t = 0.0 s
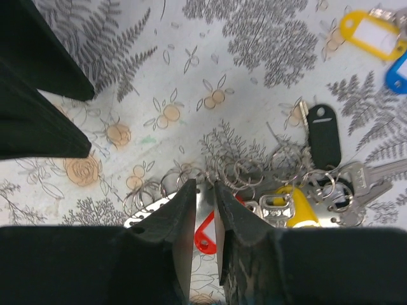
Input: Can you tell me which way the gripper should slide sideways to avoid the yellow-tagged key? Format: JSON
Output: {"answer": "left"}
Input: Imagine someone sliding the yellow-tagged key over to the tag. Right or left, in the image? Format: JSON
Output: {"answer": "right"}
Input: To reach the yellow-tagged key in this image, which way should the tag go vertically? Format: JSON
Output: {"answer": "down"}
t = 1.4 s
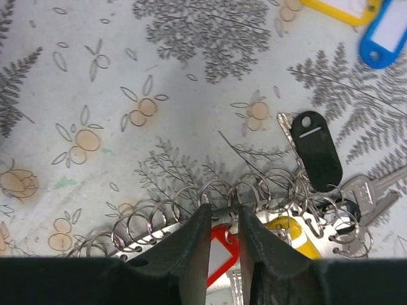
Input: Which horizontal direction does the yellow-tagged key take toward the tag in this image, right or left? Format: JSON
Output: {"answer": "right"}
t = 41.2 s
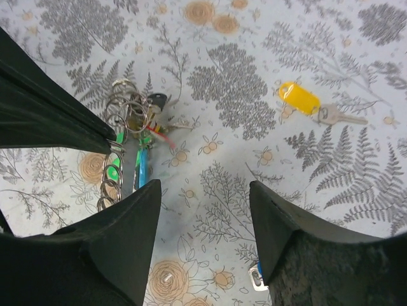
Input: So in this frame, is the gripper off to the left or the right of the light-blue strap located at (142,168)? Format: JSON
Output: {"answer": "right"}
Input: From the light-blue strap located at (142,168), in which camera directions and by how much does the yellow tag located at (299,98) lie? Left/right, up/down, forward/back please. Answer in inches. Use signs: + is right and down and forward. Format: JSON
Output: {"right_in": 6.7, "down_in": -3.1, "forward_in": 0.3}
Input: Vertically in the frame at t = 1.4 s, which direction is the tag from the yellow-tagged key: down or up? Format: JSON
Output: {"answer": "up"}
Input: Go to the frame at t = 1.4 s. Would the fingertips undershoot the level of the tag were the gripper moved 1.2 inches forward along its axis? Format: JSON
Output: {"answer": true}
